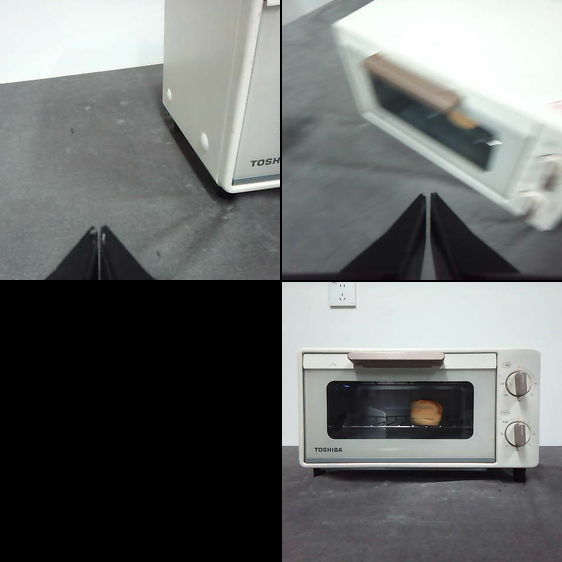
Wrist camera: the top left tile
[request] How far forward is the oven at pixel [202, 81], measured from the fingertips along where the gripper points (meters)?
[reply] 0.174 m
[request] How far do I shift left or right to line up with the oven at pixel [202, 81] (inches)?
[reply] Right: 3.7 in
